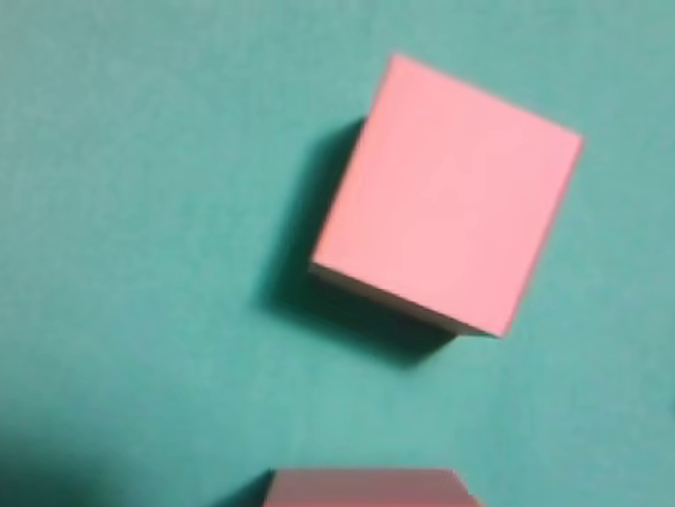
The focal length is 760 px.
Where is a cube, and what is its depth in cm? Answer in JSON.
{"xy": [439, 220], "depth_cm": 10.9}
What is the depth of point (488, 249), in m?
0.109
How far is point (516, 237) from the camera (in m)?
0.109
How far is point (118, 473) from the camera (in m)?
0.135
